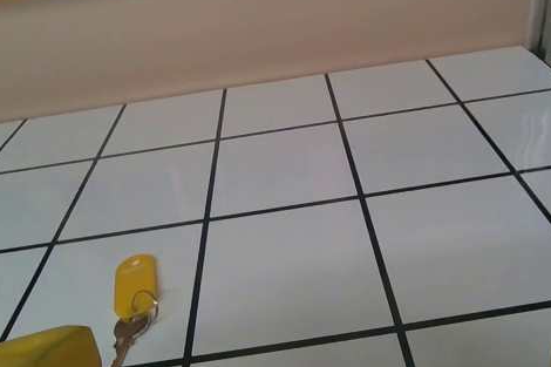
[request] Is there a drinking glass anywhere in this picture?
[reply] No, there isn't one.
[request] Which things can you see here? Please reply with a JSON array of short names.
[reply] ["key", "yellow key tag", "metal ring", "white tiled surface", "beige wall", "yellow object at the bottom-left edge"]
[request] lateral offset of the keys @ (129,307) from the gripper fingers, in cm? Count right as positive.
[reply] -9.9
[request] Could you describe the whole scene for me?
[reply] A key on a metal ring with a yellow tag lies on a surface of white square tiles with dark grout lines. A plain beige wall runs along the back. Part of a solid yellow object, perhaps a gripper finger, pokes in at the bottom-left corner.
